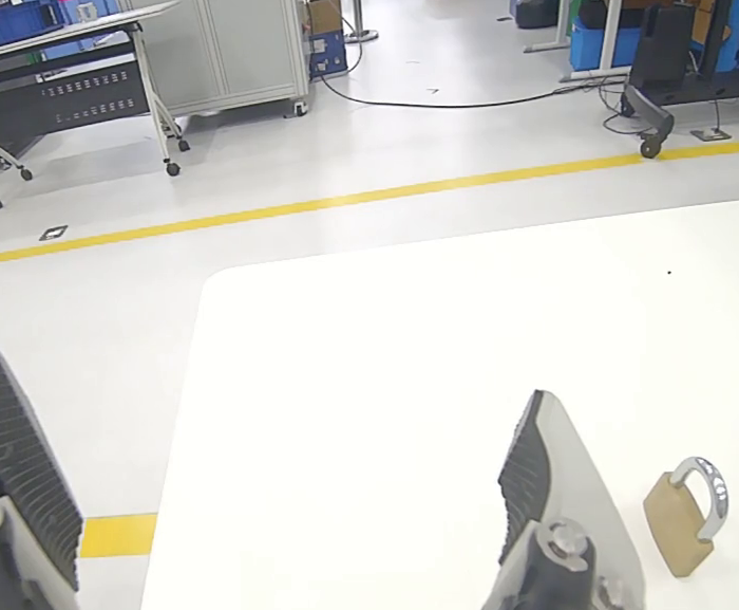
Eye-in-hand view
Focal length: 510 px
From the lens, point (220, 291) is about 19in away.
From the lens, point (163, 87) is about 120in away.
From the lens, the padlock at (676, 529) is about 11in away.
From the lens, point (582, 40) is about 122in away.
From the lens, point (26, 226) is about 95in away.
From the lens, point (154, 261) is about 79in away.
